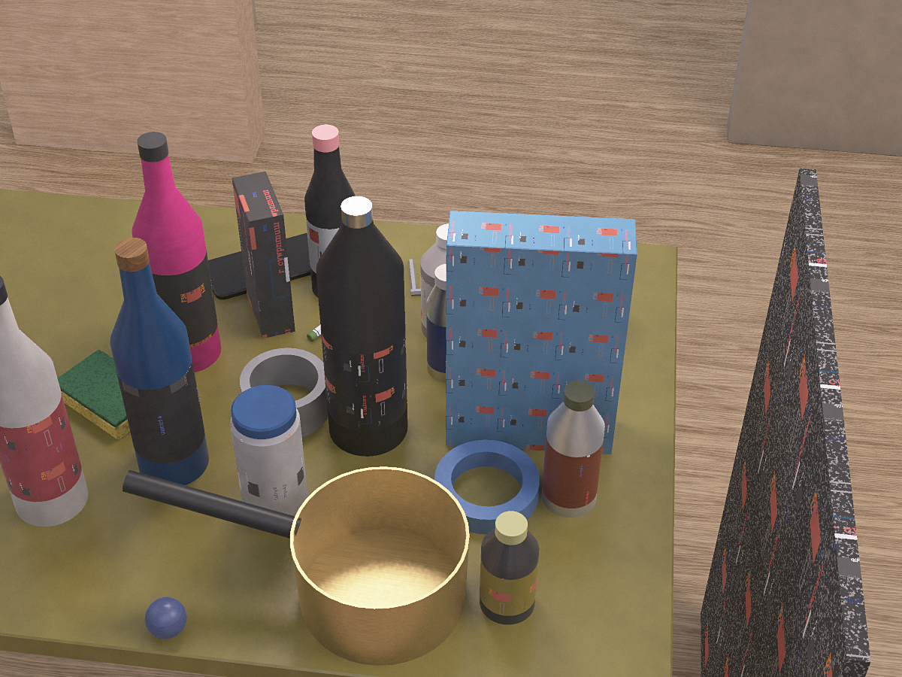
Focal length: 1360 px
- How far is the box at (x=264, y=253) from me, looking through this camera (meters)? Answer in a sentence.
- I'd estimate 1.53 m.
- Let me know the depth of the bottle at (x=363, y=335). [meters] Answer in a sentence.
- It's roughly 1.36 m from the lens.
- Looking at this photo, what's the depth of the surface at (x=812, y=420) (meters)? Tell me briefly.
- 1.41 m.
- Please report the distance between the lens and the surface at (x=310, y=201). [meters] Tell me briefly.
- Looks like 1.58 m.
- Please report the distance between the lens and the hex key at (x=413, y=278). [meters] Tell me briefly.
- Roughly 1.69 m.
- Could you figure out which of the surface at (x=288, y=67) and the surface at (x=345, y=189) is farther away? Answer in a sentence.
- The more distant is the surface at (x=288, y=67).
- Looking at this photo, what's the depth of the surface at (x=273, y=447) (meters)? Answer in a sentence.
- The depth is 1.32 m.
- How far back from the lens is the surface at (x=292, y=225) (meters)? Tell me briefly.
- About 1.78 m from the camera.
